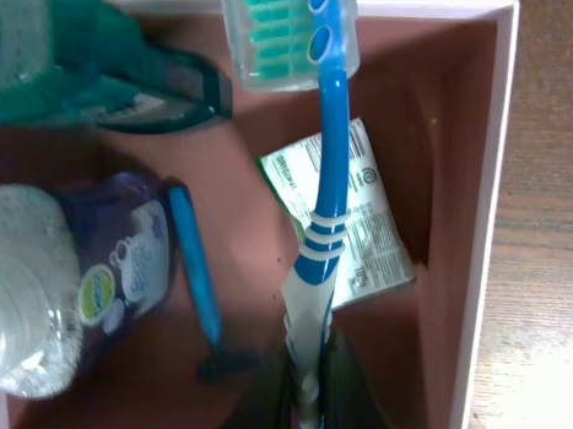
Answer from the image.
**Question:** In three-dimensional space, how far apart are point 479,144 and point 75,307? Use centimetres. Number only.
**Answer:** 15.7

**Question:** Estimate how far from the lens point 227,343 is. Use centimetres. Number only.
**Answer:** 24.4

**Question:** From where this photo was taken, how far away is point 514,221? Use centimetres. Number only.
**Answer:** 21.1

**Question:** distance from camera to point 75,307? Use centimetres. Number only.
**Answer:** 14.8

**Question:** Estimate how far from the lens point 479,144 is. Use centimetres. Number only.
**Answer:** 13.7

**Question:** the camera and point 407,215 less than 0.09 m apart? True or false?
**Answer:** False

